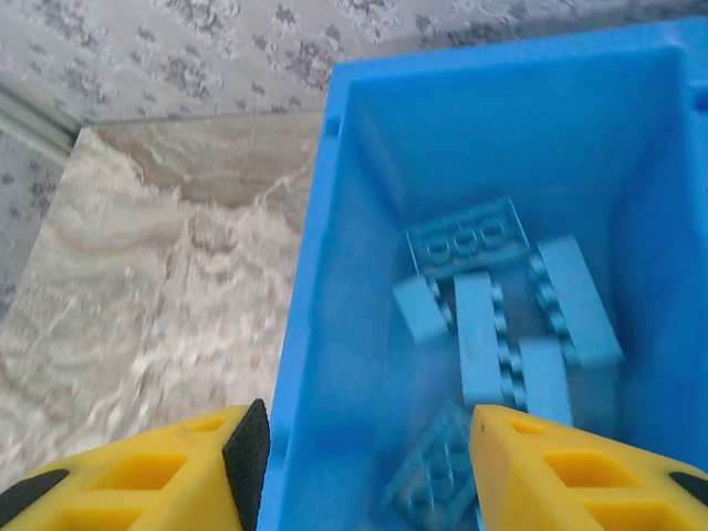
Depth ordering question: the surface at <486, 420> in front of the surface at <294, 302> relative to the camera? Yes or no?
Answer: yes
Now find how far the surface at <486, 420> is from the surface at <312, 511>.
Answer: approximately 12.1 centimeters
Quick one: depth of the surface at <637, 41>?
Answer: approximately 16.5 centimeters
